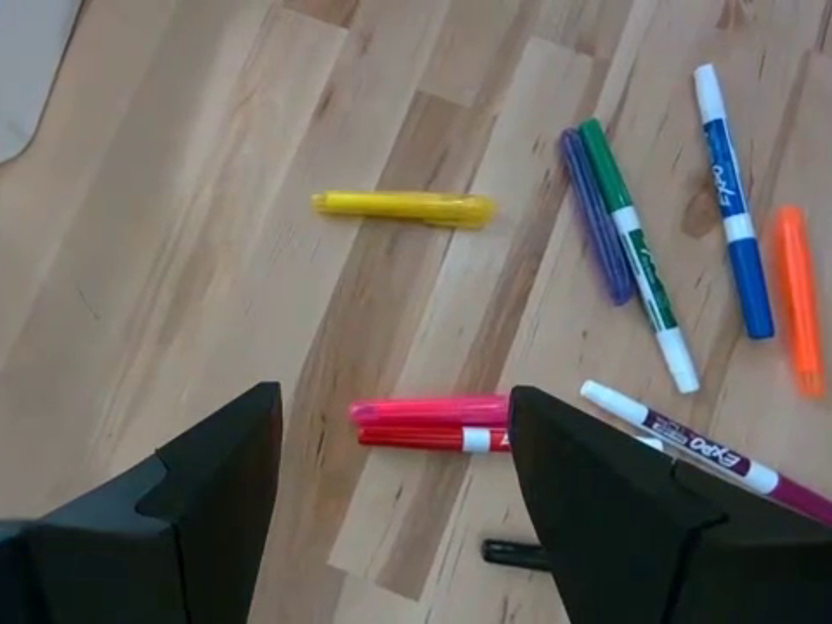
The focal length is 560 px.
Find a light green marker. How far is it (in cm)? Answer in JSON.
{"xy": [612, 184], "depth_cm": 26.5}
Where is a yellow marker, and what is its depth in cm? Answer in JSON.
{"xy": [449, 210], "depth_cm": 26.8}
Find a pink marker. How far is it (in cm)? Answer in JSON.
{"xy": [449, 409], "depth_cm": 25.4}
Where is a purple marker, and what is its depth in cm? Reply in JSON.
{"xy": [708, 449], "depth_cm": 24.9}
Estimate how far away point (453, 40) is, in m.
0.29
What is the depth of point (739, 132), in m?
0.28
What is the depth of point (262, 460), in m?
0.09
